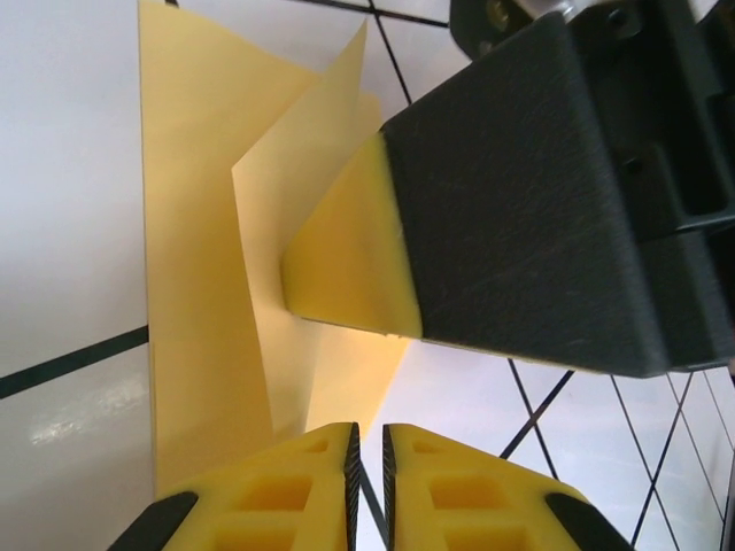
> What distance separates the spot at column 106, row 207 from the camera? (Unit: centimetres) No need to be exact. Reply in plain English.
Relative to the camera, the spot at column 106, row 207 sits at a depth of 11 centimetres.
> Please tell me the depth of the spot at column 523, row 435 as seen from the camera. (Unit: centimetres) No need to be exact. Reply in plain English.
The range from the camera to the spot at column 523, row 435 is 20 centimetres.
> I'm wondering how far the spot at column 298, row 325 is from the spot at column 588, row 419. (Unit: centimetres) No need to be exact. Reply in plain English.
The real-world distance between the spot at column 588, row 419 and the spot at column 298, row 325 is approximately 19 centimetres.
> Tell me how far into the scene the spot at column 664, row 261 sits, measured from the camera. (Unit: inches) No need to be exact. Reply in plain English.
The camera sees the spot at column 664, row 261 at a depth of 3 inches.
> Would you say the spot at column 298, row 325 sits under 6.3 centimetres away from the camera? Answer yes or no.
No
